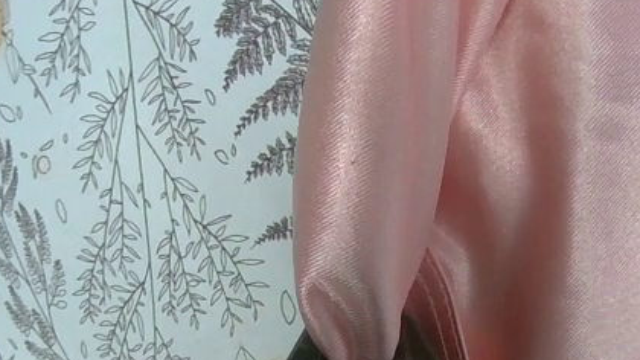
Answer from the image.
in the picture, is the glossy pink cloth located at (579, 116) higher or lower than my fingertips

In the picture, the glossy pink cloth located at (579, 116) appears higher than the fingertips.

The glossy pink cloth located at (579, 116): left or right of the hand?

Right, as far as I can tell.

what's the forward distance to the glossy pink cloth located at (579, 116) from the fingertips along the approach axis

The glossy pink cloth located at (579, 116): 2.2 centimetres.

